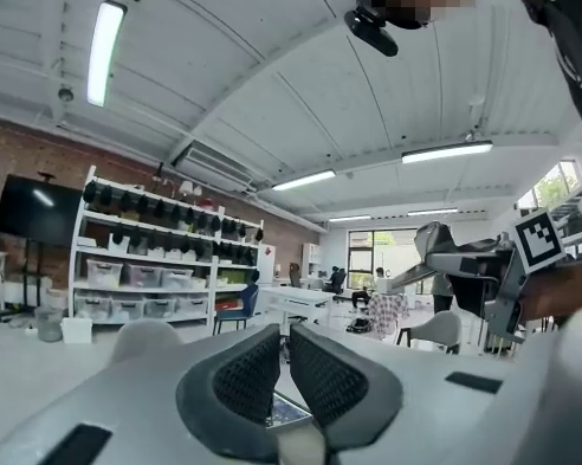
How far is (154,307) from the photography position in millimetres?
1934

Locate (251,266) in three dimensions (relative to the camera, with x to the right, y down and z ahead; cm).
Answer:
(-78.3, 68.1, 345.5)

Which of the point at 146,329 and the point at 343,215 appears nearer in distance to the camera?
the point at 146,329

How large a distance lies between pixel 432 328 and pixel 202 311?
9.820ft

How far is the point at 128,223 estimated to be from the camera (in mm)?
1811

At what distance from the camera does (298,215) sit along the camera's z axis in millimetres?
5390

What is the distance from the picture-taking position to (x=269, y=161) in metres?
3.124

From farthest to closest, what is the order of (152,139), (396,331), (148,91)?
(396,331) → (152,139) → (148,91)

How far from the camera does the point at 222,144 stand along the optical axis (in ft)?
8.729

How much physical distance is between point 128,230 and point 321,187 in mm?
3670

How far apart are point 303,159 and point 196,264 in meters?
2.483

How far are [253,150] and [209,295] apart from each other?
2.511 m

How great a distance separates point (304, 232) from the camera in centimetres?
592.1

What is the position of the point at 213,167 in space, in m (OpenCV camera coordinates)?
(-1.304, -1.113, 2.802)

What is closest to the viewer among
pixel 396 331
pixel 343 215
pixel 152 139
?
pixel 152 139

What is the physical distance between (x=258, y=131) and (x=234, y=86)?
0.836m

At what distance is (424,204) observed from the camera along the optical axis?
373.9 cm

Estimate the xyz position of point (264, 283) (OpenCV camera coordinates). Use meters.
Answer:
(-0.567, 1.093, 3.723)

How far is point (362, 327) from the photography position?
9.687ft

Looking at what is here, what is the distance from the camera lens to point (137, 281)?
1.859 metres

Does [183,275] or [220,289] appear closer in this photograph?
[183,275]

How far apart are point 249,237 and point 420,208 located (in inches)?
167.57

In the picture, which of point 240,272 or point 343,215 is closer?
point 240,272
